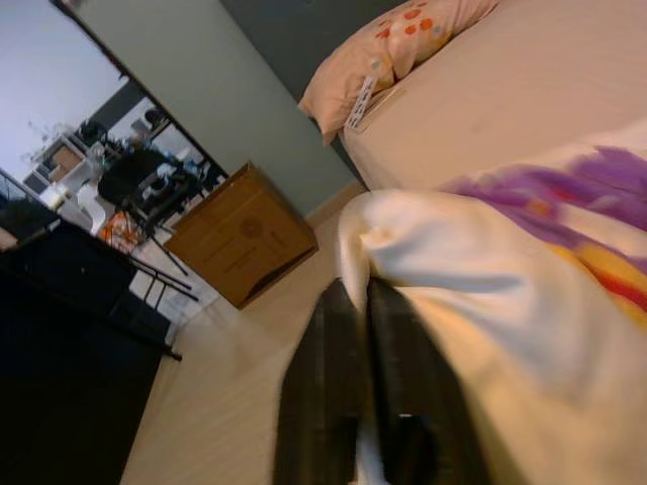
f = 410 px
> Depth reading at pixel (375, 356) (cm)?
8.2
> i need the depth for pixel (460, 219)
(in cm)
10.6
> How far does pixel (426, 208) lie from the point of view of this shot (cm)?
10.8
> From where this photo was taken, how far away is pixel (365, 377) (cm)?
7.3
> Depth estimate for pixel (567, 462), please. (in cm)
7.9
